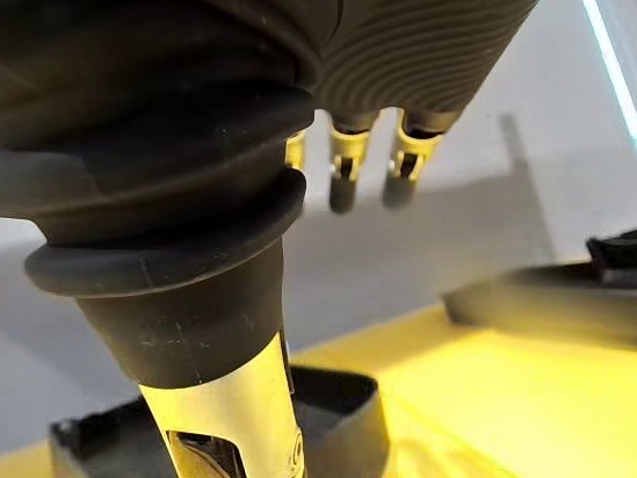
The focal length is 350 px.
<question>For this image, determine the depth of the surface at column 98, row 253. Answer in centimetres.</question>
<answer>5.8</answer>
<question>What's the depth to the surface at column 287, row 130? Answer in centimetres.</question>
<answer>6.6</answer>
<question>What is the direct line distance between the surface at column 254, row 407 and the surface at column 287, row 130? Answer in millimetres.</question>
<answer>65</answer>
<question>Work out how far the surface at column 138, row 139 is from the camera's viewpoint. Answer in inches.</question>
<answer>2.0</answer>
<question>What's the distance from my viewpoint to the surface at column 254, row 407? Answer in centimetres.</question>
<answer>8.5</answer>
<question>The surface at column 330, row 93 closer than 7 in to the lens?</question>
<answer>Yes.</answer>
